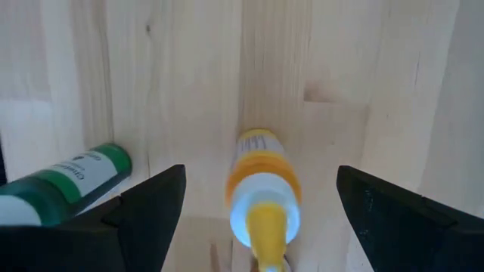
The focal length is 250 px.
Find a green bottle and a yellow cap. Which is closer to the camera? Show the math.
Green bottle: pixel (44, 199), depth ~ 11.7 cm
Yellow cap: pixel (266, 217), depth ~ 8.6 cm
Comparison: 8.6 < 11.7
Closer: yellow cap
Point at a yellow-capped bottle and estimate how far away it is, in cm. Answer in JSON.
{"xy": [262, 189], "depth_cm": 9.2}
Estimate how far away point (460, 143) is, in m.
0.176
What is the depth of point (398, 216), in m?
0.071
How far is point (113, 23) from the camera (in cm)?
17.0
